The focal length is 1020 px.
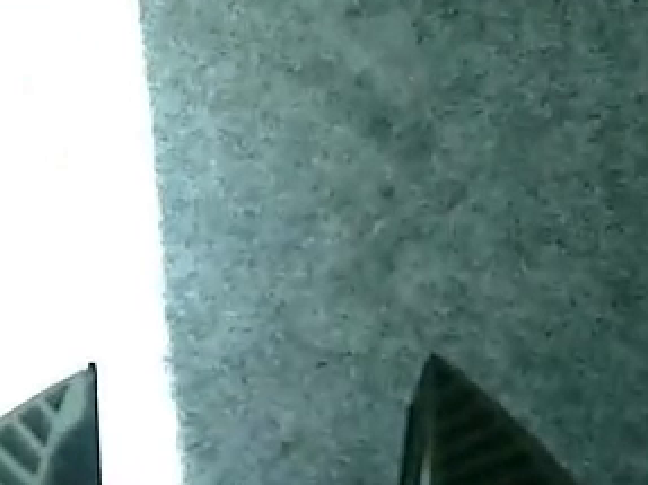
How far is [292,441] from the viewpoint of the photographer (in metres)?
0.22

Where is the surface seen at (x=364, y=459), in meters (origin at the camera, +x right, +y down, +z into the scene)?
(0.009, 0.047, 0.220)

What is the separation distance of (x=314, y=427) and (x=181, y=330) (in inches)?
1.45

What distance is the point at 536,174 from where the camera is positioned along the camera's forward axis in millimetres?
242

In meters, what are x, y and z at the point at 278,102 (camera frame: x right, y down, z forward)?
(-0.011, -0.034, 0.247)

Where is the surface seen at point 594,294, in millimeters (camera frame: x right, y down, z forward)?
(59, 12, 233)

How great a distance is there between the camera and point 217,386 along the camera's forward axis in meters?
0.22

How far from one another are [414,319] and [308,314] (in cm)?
2.4

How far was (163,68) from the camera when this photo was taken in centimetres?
24.8

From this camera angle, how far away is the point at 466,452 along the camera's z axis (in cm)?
11.7

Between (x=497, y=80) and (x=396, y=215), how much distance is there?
0.04 metres

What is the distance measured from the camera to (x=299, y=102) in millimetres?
247

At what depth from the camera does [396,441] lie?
0.728ft

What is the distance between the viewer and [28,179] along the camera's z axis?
237mm

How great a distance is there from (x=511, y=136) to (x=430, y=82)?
0.076ft

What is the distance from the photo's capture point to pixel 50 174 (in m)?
0.24

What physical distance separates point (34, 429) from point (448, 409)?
49 mm

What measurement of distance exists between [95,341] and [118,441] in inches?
0.91
